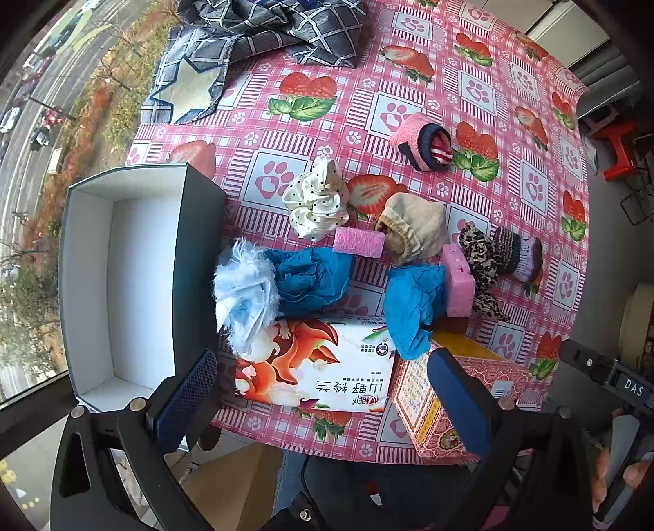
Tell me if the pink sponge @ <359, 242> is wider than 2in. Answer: No
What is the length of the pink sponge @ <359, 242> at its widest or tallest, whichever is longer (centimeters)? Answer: Approx. 4.1cm
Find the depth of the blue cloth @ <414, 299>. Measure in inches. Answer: Approx. 7.6in
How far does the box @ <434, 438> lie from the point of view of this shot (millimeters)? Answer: Approx. 137mm
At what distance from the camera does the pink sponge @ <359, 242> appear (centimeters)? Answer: Approx. 20.7cm
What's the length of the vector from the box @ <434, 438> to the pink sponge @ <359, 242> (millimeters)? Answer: Approx. 165mm
